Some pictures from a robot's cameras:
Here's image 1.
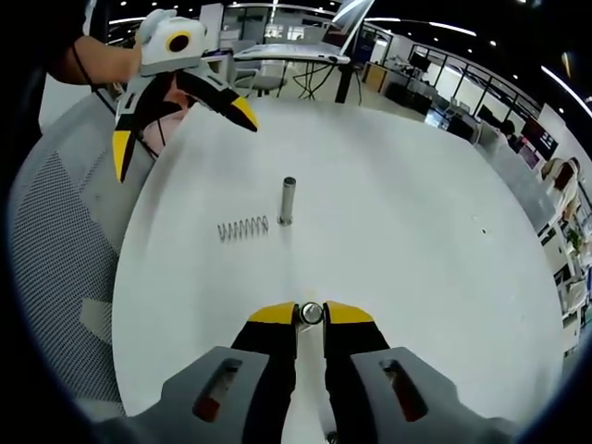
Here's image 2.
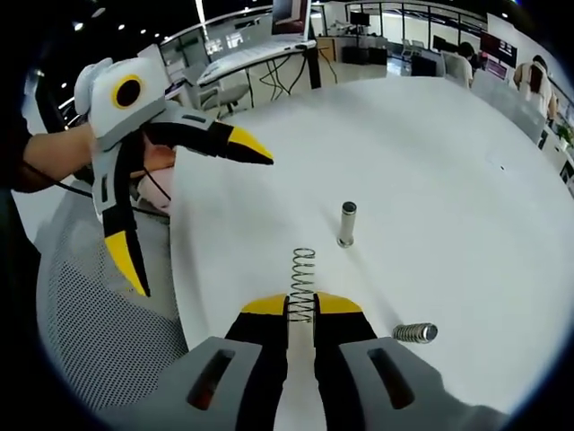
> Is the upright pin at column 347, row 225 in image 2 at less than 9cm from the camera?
No.
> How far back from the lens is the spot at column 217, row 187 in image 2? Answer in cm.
27.3
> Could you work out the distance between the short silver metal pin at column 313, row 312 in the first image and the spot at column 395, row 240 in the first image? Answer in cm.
15.6
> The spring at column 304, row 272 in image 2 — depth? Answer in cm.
17.8
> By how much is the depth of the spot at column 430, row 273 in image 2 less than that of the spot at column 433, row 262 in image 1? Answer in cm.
6.0
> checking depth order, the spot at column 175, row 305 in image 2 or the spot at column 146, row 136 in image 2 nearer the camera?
spot at column 146, row 136 in image 2
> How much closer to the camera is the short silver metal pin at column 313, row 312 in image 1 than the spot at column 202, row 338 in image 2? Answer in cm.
3.2
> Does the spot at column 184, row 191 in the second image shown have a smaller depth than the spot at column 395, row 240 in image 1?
No.
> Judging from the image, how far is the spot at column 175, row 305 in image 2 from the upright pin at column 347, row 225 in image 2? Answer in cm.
22.5
